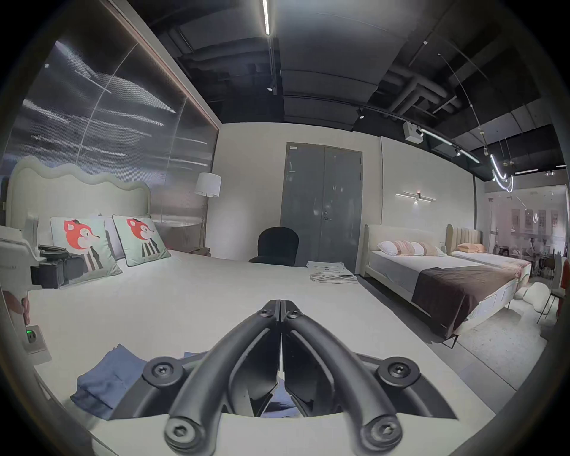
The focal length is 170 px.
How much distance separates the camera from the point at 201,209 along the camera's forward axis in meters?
2.637

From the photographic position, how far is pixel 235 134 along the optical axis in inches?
110.75

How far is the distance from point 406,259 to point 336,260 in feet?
4.122

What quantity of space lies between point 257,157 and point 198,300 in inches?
107.32

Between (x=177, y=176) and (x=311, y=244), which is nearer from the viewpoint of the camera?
(x=177, y=176)

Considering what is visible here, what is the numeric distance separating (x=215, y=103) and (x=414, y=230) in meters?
4.864

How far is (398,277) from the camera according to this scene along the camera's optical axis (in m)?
1.677

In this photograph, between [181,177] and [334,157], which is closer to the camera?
[181,177]

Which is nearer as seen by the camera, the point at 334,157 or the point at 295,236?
the point at 295,236

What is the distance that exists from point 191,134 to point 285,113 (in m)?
1.611

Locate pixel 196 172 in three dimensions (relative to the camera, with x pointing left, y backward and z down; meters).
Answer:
(1.422, -2.373, -0.903)

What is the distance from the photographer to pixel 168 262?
0.989 metres

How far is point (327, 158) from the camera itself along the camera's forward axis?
280.6 cm

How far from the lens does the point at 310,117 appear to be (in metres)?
2.576

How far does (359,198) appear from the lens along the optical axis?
9.256ft

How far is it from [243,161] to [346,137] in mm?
1995

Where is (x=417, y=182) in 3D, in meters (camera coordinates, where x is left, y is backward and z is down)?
(-2.763, -2.738, -0.973)

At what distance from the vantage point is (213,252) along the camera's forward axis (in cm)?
281.5

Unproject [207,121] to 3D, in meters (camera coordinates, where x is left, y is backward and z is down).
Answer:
(1.349, -2.359, -1.867)

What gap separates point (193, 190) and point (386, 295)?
320.5cm

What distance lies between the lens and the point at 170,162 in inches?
67.49
